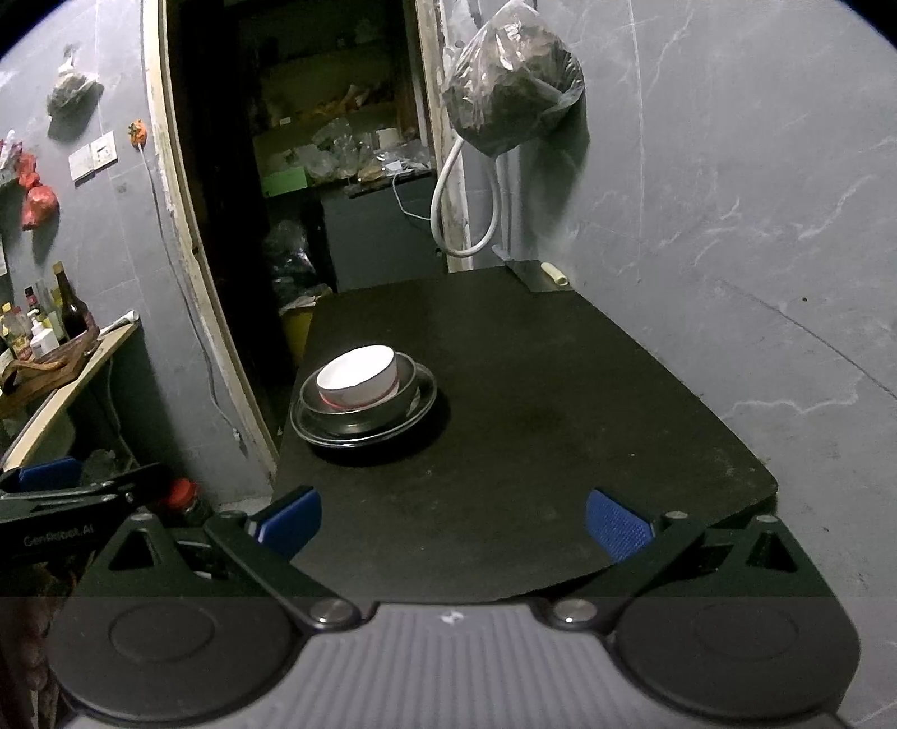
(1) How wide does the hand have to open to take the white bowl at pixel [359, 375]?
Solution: about 3.2 in
